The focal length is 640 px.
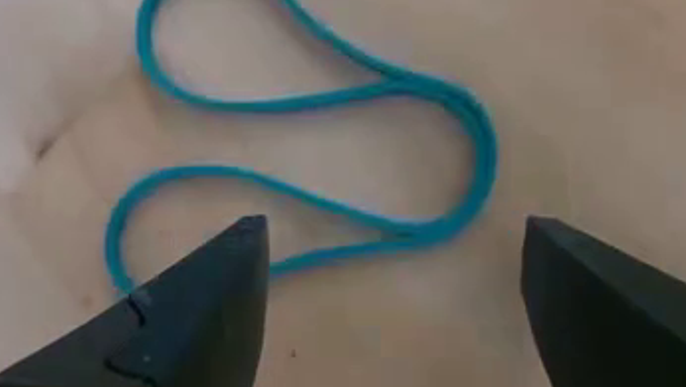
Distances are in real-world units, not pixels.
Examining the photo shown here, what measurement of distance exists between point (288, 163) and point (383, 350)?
0.124 ft

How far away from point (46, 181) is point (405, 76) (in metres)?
0.075

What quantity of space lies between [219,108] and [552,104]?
0.062 metres

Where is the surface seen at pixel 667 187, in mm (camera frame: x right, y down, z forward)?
(55, -1, 109)

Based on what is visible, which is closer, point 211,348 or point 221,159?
point 211,348

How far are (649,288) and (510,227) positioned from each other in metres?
0.036

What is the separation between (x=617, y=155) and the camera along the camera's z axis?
0.111 m

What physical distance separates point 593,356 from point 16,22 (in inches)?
4.96

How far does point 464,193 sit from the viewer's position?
0.115 m

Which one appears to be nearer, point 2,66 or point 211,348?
point 211,348

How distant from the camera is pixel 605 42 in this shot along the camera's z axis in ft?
0.367

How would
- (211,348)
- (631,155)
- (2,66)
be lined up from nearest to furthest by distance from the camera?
1. (211,348)
2. (631,155)
3. (2,66)

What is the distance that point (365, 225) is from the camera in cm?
11.8

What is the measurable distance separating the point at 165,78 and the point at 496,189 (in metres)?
0.067

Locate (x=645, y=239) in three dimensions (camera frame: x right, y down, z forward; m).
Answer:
(0.051, 0.008, 0.110)

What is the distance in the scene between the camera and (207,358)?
0.073 meters

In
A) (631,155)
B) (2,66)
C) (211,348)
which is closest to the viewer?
(211,348)

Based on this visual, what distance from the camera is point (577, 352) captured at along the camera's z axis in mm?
89

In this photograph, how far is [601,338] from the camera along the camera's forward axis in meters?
0.083

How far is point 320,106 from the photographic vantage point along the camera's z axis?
121 millimetres

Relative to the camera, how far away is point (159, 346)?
6.5cm

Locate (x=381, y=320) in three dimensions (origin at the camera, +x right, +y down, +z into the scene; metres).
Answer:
(0.007, 0.022, 0.117)
